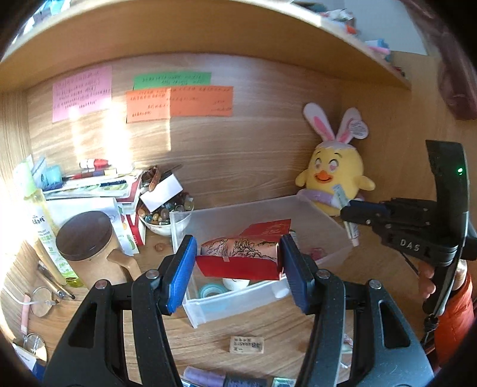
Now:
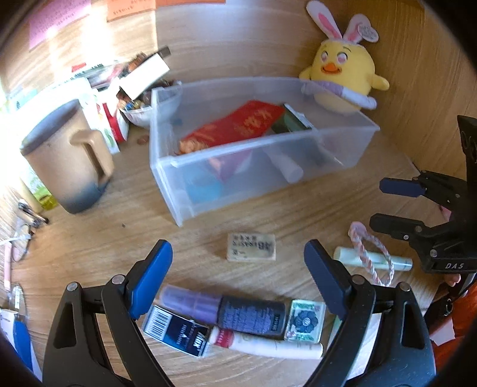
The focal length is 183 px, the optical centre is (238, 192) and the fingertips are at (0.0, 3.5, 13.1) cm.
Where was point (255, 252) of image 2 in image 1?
[249, 349]
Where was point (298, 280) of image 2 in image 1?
[279, 365]
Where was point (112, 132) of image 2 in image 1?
[134, 238]
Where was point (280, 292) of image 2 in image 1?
[266, 372]
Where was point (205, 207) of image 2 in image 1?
[214, 317]
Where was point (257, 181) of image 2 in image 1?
[254, 299]
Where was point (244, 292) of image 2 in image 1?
[241, 372]
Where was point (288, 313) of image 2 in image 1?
[270, 385]
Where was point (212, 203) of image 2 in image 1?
[218, 314]
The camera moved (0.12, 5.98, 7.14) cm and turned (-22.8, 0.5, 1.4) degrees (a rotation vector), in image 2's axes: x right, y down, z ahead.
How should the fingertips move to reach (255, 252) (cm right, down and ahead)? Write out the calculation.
In image 1: (249, 349)
Lens distortion: too large to triangulate
Depth ≈ 14.3 cm
Right of the camera ≈ 1.4 cm
Down from the camera ≈ 4.9 cm
Offset = (right, down, depth) - fingertips = (1.4, 4.9, 14.3) - (0.0, 3.5, 13.1) = (1.4, 1.4, 1.2) cm
Between the fingers? maybe
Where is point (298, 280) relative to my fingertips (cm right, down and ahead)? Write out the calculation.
In image 1: (279, 365)
Lens distortion: too large to triangulate
Depth ≈ 13.7 cm
Right of the camera ≈ 5.1 cm
Down from the camera ≈ 7.5 cm
Offset = (right, down, depth) - fingertips = (5.1, 7.5, 13.7) - (0.0, 3.5, 13.1) = (5.1, 4.0, 0.6) cm
Between the fingers? no
